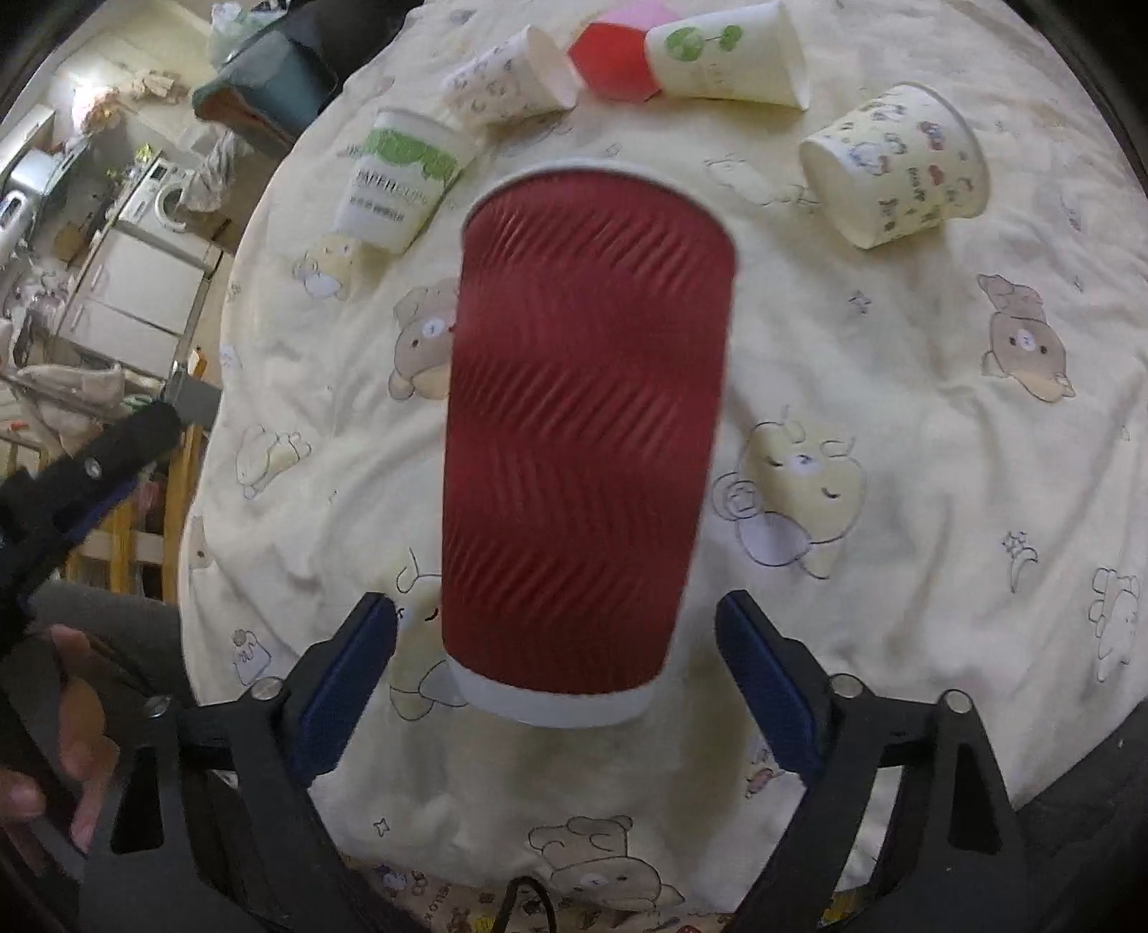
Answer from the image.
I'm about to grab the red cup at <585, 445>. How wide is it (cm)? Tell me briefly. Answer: The breadth of the red cup at <585, 445> is about 6.3 centimetres.
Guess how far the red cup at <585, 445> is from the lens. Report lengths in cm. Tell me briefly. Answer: Seen from the camera, the red cup at <585, 445> lies at a depth of 8.8 centimetres.
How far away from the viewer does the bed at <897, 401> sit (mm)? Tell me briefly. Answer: The depth of the bed at <897, 401> is 124 millimetres.
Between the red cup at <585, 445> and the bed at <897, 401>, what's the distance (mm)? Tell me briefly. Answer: Between the red cup at <585, 445> and the bed at <897, 401>, the distance is 125 millimetres.
